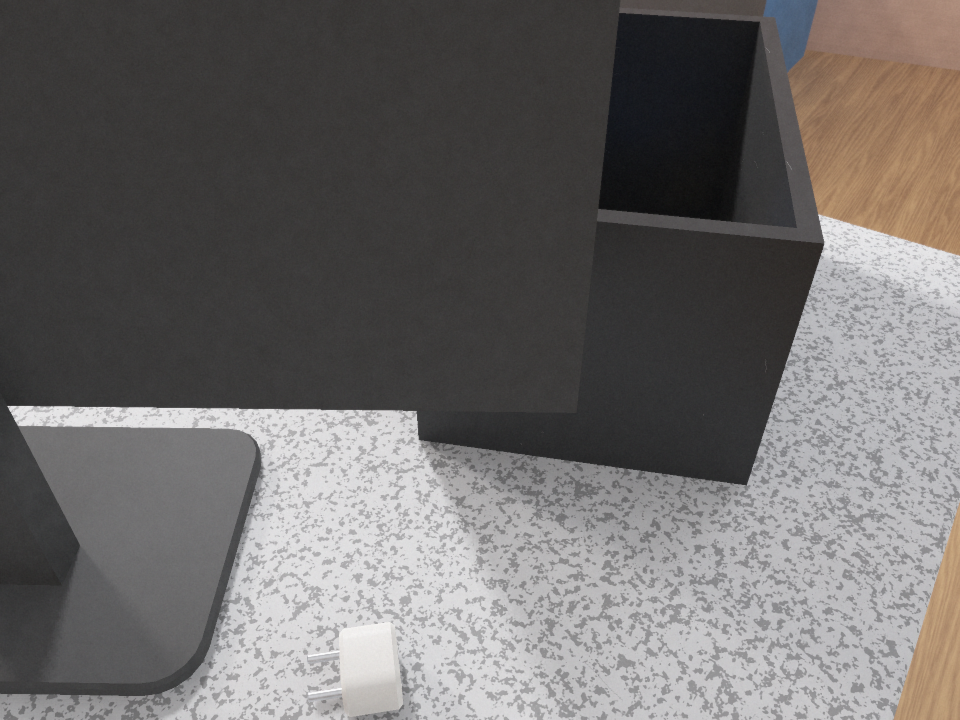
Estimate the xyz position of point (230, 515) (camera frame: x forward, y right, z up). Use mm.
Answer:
(466, -139, -87)

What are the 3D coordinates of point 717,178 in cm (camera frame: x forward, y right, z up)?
(68.2, 19.4, 14.8)

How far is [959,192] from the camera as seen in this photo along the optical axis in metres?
2.266

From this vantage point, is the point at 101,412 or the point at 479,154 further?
the point at 101,412

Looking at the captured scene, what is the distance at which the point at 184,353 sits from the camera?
1.184 ft

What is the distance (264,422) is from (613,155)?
14.04 inches

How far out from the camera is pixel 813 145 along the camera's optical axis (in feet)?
8.107

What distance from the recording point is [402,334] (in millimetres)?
352

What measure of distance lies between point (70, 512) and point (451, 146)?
322mm

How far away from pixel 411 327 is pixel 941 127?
8.955 feet

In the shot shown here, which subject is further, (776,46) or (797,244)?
(776,46)

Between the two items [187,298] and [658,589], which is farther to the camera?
[658,589]

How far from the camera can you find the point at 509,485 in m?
0.496

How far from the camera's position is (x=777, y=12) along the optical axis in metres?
2.487

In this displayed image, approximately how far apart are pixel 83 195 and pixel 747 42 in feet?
1.591

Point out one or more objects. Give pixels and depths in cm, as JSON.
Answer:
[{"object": "plug", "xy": [364, 670], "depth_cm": 38.1}]

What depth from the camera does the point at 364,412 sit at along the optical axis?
54.2cm

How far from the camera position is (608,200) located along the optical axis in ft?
2.342
